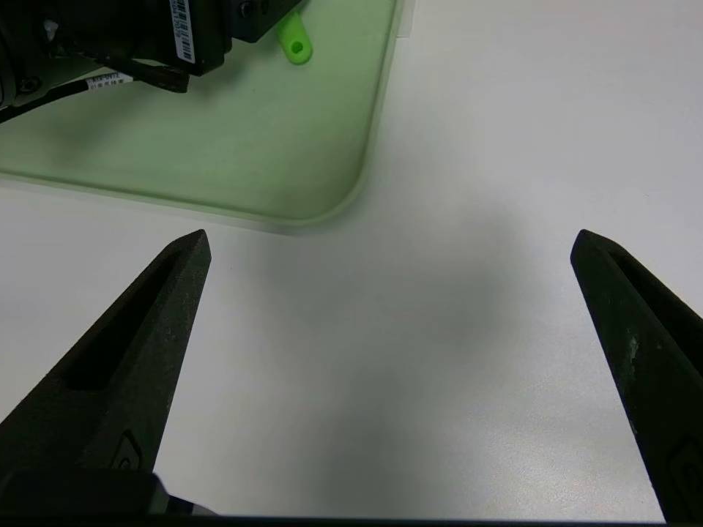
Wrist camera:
For the point at (472,389) versus the point at (611,264), the deeper object is the point at (472,389).
Taking depth into account, the point at (633,483) and the point at (104,192) are 296 millimetres apart.
By my estimate, the point at (96,214) is 270 millimetres from the camera.
The scene depth at the point at (445,468) is 211 millimetres.
The scene depth at the point at (104,192) is 265 millimetres.
Between the point at (633,483) and the point at (85,411), the lens is nearest to the point at (85,411).
The direct distance between the point at (85,411) and the point at (611,264) works out to 99 millimetres.
The Euclidean distance from the point at (445,468) to the point at (96,214) measures 231 millimetres.
